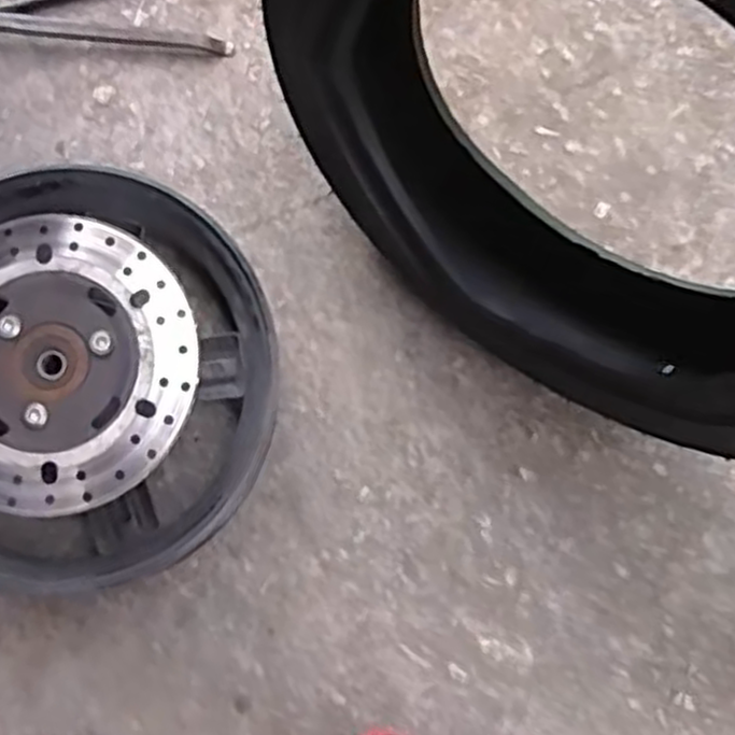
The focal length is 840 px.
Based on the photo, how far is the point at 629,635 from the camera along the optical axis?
1.944 feet

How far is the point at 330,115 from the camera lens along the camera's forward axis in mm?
483

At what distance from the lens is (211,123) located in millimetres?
622

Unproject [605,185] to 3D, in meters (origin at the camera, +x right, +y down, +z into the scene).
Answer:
(0.170, -0.135, 0.657)

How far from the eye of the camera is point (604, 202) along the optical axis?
654 millimetres

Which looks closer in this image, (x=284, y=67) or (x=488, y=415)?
(x=284, y=67)

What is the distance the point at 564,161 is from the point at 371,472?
0.27 m

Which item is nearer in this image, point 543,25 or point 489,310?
point 489,310

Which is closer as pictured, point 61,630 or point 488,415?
point 61,630

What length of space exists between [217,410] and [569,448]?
0.24 m

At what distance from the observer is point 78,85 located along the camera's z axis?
0.62 metres

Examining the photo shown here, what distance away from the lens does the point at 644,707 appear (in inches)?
23.07

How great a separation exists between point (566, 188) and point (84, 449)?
0.40 metres

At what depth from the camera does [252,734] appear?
0.55 meters

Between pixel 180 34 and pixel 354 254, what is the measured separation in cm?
21.8

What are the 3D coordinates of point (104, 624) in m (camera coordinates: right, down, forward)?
(-0.179, 0.175, 0.554)

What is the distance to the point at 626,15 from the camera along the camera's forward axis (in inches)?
26.74

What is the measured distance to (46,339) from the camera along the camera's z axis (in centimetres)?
48.1

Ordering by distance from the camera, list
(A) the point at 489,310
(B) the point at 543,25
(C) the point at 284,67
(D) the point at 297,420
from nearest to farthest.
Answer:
(C) the point at 284,67 → (A) the point at 489,310 → (D) the point at 297,420 → (B) the point at 543,25

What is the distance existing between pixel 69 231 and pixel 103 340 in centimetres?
7.1

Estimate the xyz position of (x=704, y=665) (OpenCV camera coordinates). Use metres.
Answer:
(0.213, 0.193, 0.595)

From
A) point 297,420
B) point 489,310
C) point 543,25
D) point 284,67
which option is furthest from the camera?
point 543,25

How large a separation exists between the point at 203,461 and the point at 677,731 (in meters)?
0.35
